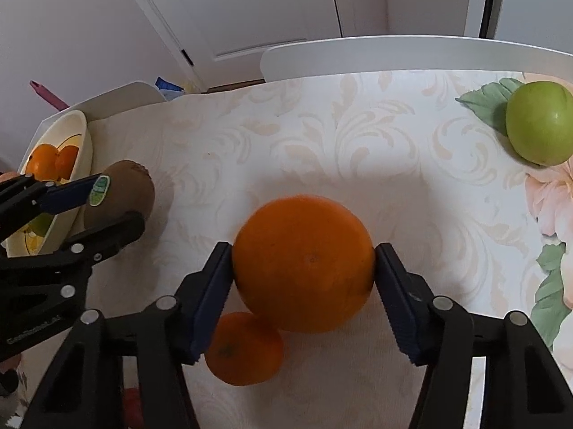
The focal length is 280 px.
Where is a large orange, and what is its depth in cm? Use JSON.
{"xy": [302, 256], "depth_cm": 9.6}
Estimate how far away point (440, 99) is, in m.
0.162
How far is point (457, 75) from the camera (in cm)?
16.1
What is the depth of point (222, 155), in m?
0.183
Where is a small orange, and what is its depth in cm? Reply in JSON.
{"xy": [245, 354], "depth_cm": 9.8}
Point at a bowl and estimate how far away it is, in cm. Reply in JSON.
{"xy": [70, 130], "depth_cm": 25.1}
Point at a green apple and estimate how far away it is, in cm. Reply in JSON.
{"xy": [532, 104], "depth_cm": 10.4}
